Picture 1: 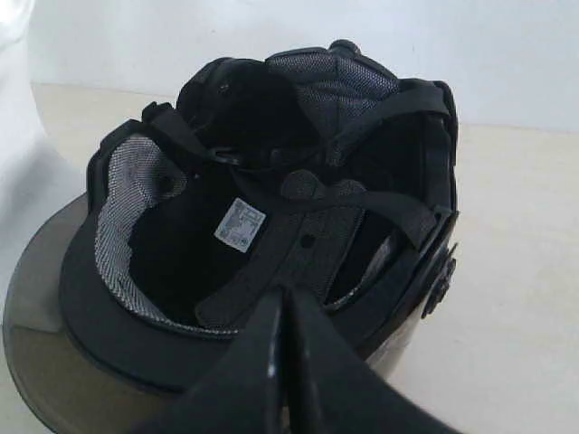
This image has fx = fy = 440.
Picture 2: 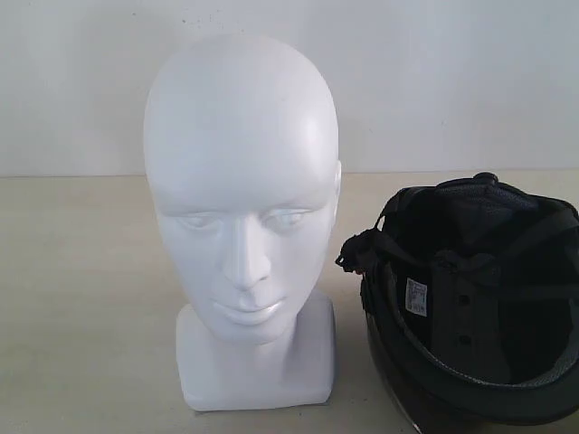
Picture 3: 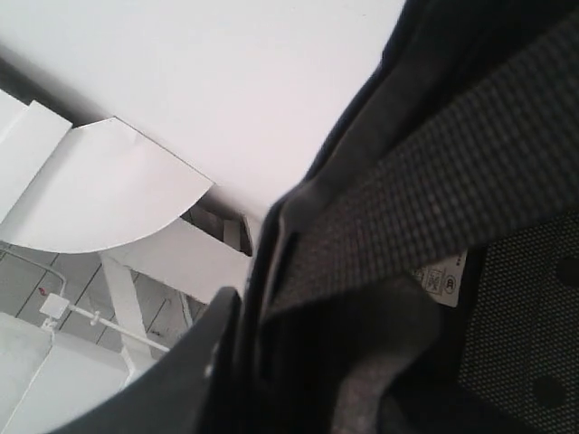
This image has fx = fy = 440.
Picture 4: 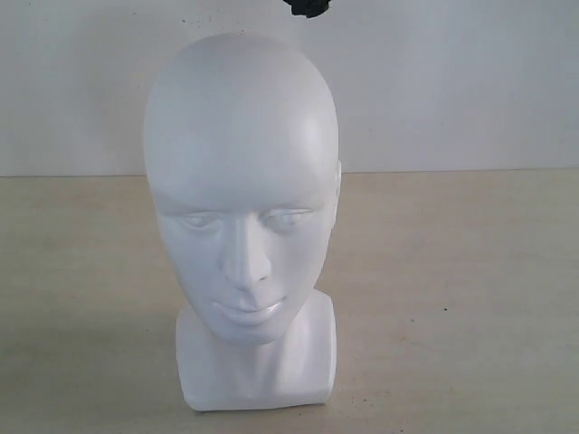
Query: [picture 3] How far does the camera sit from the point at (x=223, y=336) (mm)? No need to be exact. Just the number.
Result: 89
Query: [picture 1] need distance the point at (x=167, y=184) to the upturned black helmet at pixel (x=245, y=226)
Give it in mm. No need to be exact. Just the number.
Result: 78
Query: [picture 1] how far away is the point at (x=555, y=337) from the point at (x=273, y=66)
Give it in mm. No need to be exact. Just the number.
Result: 296
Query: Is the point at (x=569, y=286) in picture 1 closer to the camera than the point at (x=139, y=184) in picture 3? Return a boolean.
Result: True
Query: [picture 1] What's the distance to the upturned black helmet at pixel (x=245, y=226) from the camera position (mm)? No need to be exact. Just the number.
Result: 380
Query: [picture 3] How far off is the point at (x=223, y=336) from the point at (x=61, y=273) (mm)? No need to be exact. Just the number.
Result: 2311
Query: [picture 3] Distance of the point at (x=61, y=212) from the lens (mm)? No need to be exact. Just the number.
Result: 1752
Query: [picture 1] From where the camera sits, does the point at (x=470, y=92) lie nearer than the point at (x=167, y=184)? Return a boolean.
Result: False
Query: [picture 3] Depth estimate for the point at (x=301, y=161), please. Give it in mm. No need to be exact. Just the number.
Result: 1233
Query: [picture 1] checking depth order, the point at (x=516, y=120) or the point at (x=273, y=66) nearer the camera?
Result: point at (x=273, y=66)
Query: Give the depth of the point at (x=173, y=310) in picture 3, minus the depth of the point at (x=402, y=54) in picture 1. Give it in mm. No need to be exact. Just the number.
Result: 2084
